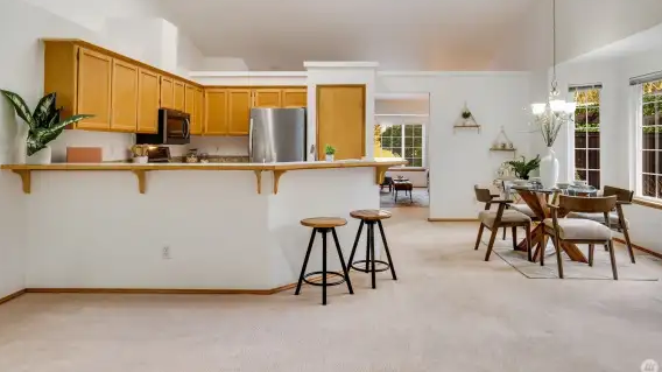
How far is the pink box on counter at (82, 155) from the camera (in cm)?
428.5
